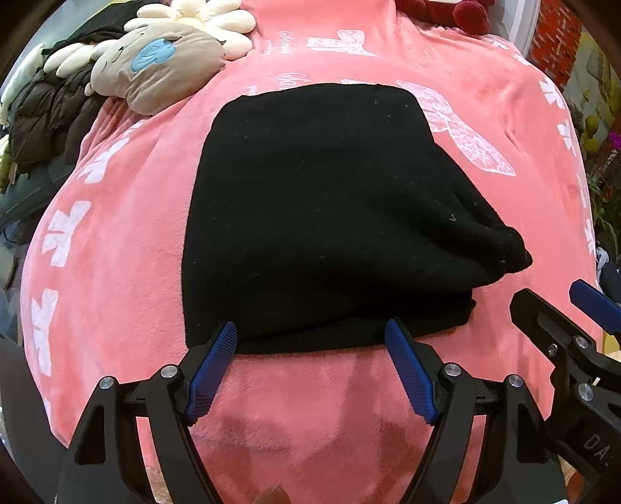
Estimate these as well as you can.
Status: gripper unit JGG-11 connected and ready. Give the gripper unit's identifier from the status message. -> JGG-11
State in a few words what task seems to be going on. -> folding a black garment
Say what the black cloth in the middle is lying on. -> a pink blanket
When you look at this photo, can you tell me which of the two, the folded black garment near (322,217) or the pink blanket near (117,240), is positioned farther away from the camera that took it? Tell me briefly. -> The farther one is the pink blanket.
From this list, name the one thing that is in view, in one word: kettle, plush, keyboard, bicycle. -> plush
